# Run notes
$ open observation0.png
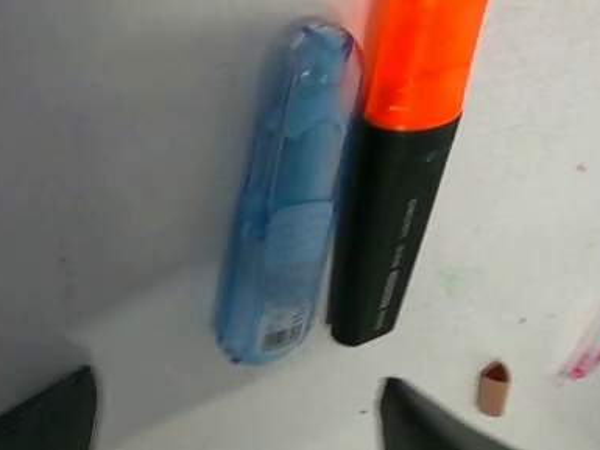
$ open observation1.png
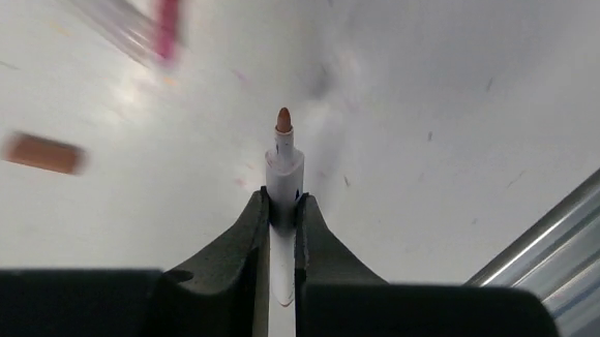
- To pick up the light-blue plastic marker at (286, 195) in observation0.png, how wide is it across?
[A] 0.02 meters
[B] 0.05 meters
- A
